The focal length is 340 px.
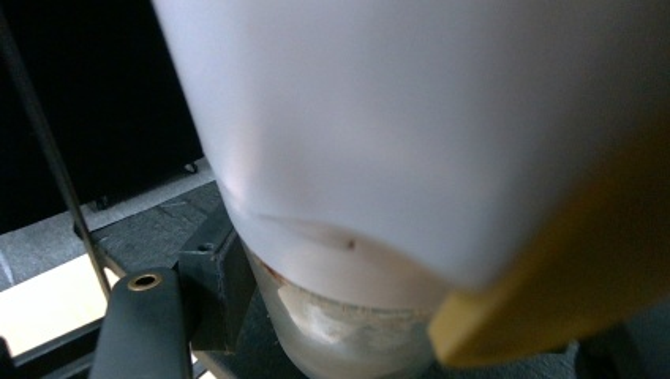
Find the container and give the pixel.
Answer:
(411,142)

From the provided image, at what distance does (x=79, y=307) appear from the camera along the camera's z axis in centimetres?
36.6

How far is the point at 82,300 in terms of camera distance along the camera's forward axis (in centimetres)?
37.4

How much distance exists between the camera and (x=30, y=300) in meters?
0.370

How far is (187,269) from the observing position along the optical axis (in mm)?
76

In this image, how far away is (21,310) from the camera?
35.9cm

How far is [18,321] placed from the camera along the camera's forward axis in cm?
34.8

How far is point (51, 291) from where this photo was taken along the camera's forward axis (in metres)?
0.382
